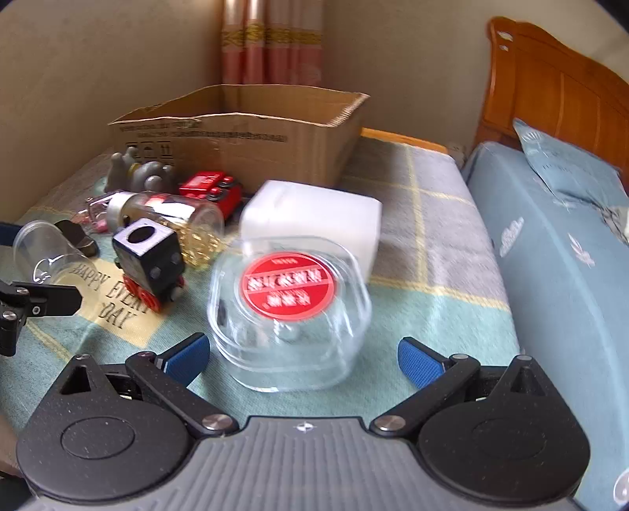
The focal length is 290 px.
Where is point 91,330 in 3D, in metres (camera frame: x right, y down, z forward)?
(-0.138, 0.039, 0.149)

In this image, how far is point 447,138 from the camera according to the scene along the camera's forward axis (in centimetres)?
117.0

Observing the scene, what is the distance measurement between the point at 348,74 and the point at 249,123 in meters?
1.18

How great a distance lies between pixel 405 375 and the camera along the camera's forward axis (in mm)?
131

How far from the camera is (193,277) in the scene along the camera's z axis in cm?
19.0

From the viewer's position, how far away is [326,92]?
38.5 cm

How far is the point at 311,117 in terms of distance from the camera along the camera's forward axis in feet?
1.37

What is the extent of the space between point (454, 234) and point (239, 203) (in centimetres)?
19.7

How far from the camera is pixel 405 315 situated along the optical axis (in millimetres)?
174

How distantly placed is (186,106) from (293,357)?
40.3 cm

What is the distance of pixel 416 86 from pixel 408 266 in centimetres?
124.2

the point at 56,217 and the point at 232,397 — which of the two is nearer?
the point at 232,397

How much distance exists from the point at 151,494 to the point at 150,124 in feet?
0.97

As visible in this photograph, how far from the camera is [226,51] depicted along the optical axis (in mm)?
571

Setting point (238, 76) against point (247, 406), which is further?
point (238, 76)

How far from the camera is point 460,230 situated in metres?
0.25

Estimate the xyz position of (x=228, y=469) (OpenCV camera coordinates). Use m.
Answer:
(-0.014, 0.036, 0.042)

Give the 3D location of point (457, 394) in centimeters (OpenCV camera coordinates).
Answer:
(4.3, 3.5, 7.0)

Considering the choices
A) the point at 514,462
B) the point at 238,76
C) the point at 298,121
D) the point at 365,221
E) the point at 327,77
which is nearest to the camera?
the point at 514,462

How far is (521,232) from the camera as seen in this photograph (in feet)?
2.00

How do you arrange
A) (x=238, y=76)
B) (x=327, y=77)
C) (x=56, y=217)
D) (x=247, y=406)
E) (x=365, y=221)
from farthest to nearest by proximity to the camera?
(x=327, y=77)
(x=238, y=76)
(x=56, y=217)
(x=365, y=221)
(x=247, y=406)

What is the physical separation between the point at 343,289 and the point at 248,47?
0.73 metres

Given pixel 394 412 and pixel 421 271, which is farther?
pixel 421 271
